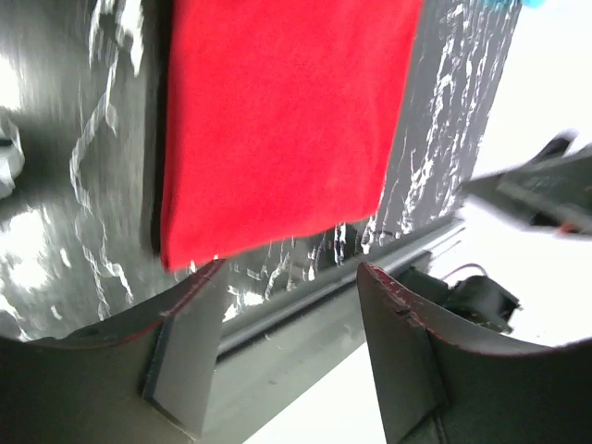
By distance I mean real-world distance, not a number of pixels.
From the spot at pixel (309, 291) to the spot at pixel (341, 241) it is six centimetres.
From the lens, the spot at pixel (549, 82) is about sixty-four centimetres away.
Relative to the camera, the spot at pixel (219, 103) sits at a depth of twenty centimetres.
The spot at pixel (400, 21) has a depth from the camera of thirty centimetres.
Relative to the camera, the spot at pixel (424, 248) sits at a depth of sixty centimetres.
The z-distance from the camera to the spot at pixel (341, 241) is thirty-eight centimetres.
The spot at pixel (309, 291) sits thirty-seven centimetres from the camera.
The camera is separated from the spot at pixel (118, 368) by six centimetres.
